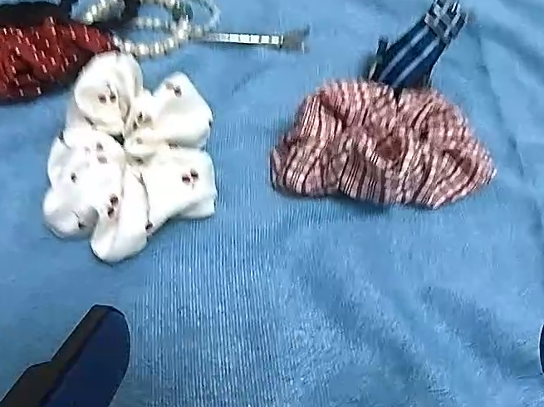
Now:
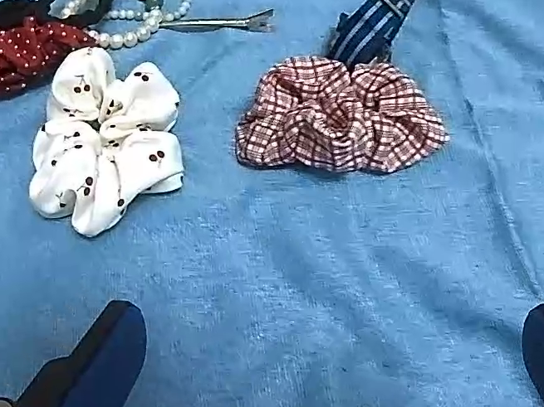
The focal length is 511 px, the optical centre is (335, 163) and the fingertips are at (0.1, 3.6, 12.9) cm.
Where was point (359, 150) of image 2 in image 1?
[409, 183]
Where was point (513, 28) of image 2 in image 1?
out of view
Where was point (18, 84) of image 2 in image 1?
[34, 89]
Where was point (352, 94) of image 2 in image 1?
[402, 123]
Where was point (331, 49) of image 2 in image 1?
[372, 74]
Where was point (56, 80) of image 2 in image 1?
[78, 87]
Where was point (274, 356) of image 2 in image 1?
[316, 402]
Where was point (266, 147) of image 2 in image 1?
[308, 175]
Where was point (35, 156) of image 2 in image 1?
[50, 168]
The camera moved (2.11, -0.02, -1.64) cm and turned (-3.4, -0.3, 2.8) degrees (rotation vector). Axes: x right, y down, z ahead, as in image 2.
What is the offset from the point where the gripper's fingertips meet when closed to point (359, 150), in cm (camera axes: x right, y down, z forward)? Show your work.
Same point in image 1: (409, 183)
Lens distortion: small
Without the rotation = (409, 183) rotated by (3.4, 0.3, -2.8) degrees = (412, 149)
Parallax in x = 412 − 359 = 53 px
Pixels from centre = 412 − 335 = 77 px
Depth = (focal length × move right − pixels from centre × move ahead) / parallax = (511 × 2.11 − 77 × (-1.64)) / 53 = (1078.21 − (-126.28)) / 53 = 1204.49 / 53 = 22.7 cm
Right of the camera = (x − centre x) × depth / focal length = (359 − 335) × 22.7 / 511 = 1.1 cm
Down from the camera = (y − centre y) × depth / focal length = (150 − 163) × 22.7 / 511 = -0.6 cm
From the fingertips = (right, down, depth) − fingertips = (1.1, -0.6, 22.7) − (0.1, 3.6, 12.9) = (1.0, -4.2, 9.8) cm
Is that point where the fingertips would close? no
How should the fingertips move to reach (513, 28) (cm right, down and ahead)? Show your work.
Same point in image 1: out of view, so can't triangulate
Depth ≈ 32.8 cm
Right of the camera ≈ 12.3 cm
Down from the camera ≈ -9.3 cm
From the fingertips = (right, down, depth) − fingertips = (12.3, -9.3, 32.8) − (0.1, 3.6, 12.9) = (12.2, -12.9, 19.9) cm
Is that point where the fingertips would close? no
